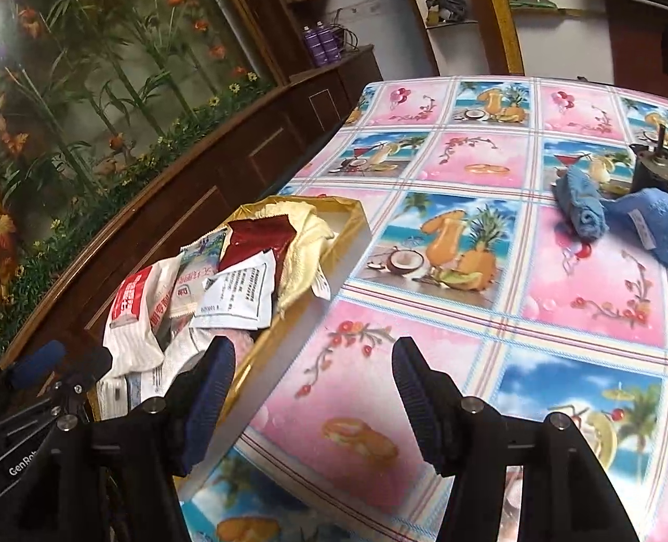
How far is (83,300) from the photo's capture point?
0.725 metres

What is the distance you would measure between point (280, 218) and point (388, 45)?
1.586m

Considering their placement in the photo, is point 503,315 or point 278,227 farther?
point 278,227

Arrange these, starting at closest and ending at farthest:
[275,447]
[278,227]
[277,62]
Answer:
[275,447] < [278,227] < [277,62]

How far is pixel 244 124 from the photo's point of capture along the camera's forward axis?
3.568ft

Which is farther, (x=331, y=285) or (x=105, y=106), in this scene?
(x=105, y=106)

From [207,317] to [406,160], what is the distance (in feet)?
0.985

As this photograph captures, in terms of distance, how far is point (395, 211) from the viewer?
316mm

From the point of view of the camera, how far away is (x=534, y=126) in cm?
33.2

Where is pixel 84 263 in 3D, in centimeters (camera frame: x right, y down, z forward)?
(-70.7, -1.4, 70.9)

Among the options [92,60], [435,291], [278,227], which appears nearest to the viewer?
[435,291]

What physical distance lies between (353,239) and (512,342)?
0.499 ft

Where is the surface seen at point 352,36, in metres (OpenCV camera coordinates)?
(0.118, -1.219, 1.338)

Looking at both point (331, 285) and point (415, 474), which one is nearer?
point (415, 474)

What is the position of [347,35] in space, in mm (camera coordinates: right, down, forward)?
(91, -1226, 1342)

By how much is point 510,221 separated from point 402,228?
0.103 meters

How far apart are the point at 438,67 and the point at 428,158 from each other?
1.154 m

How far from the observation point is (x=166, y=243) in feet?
3.064

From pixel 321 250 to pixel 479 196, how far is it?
17.7 cm

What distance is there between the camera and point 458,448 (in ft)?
0.221

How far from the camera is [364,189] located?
36.4 cm

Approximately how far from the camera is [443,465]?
0.220 ft

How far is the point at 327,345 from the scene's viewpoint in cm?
23.7
